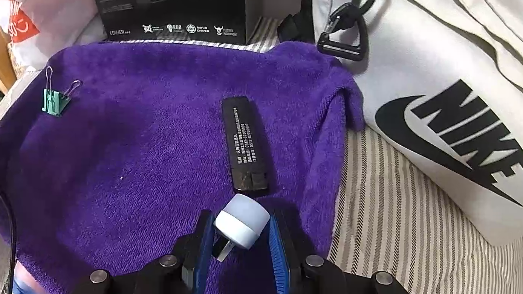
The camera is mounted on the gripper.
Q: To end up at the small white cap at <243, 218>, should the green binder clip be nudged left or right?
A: Right
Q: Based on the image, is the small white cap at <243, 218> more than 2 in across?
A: No
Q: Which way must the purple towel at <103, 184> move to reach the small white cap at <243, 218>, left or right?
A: Right
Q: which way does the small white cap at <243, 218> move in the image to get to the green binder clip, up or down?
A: Up
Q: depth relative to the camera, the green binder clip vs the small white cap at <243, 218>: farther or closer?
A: Farther
